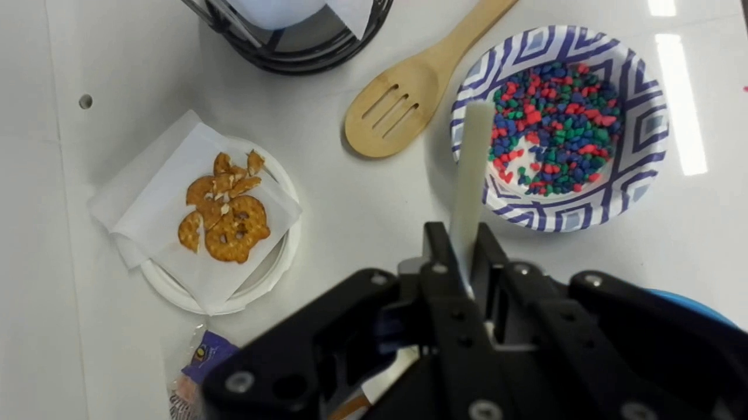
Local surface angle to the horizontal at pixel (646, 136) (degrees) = 58
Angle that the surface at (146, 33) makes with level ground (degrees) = 0
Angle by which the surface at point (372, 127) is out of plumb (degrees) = 81
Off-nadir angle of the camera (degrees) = 10
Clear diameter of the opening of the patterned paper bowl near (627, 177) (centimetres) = 13.5
